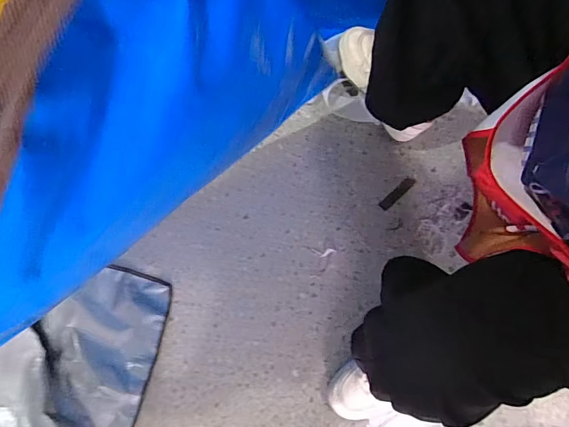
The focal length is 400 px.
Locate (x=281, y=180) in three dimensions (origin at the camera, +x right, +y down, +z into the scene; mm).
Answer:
(-7, -74, 893)

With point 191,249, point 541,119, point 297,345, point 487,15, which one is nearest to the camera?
point 541,119

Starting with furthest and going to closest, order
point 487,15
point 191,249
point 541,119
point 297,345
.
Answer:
point 191,249
point 297,345
point 487,15
point 541,119

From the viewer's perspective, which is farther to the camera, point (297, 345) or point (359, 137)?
point (359, 137)

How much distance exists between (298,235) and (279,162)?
177 millimetres

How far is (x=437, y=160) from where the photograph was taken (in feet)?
2.79

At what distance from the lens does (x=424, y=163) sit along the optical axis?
2.800ft

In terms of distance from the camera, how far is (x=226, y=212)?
89.1 cm

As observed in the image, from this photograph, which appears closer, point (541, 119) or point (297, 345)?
point (541, 119)

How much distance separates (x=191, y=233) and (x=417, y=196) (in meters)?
0.50

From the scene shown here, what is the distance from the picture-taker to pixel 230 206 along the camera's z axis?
894mm

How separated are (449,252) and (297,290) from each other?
0.31m

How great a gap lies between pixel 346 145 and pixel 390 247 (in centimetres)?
24.8

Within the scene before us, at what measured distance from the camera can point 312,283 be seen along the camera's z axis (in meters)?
0.82

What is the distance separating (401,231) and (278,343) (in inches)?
13.43

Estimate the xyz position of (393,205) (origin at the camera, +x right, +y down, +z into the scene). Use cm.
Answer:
(23.2, -1.7, 84.1)

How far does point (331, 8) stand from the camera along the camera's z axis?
90.2cm

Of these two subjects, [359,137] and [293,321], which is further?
[359,137]

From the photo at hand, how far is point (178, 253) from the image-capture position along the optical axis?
2.914 feet

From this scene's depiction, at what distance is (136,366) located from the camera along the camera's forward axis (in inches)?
32.15

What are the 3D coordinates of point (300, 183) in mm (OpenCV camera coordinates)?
(36, -66, 883)

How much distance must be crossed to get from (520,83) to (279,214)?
1.674 feet

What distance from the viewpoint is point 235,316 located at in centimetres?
82.7
